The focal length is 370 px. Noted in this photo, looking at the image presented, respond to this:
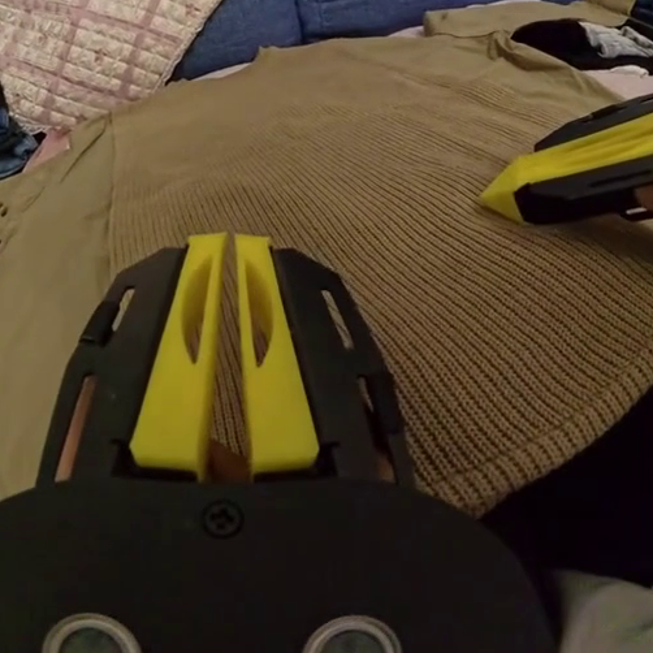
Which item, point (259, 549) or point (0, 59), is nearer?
point (259, 549)

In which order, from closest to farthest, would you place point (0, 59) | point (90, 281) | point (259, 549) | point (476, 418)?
point (259, 549)
point (476, 418)
point (90, 281)
point (0, 59)

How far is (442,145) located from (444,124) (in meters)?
0.067

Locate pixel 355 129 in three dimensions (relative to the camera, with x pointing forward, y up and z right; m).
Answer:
(0.494, 0.285, 0.055)

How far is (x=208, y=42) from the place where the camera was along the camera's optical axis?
2.584 feet

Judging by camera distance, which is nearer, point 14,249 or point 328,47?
point 14,249

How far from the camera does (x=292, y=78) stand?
70.4 centimetres

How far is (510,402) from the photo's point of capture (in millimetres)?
219

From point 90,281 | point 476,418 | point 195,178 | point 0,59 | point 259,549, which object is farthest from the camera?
point 0,59

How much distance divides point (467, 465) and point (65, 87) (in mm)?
1226

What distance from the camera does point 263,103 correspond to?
24.60 inches

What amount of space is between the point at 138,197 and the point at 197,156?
13.0 cm

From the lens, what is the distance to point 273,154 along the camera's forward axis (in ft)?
1.554

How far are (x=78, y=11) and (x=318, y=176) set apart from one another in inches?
38.75

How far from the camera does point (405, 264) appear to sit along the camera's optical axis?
12.16 inches

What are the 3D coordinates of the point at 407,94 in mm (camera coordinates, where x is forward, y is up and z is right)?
(553, 387, 162)

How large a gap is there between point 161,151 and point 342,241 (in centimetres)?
41.5

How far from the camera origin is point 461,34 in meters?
0.672

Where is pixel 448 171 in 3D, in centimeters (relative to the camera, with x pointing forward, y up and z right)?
(38.4, 16.5, 14.4)

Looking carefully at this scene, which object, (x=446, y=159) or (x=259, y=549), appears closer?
(x=259, y=549)

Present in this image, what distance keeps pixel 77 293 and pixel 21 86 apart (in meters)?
0.969

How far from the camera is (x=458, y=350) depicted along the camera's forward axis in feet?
0.814

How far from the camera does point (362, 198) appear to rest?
377mm
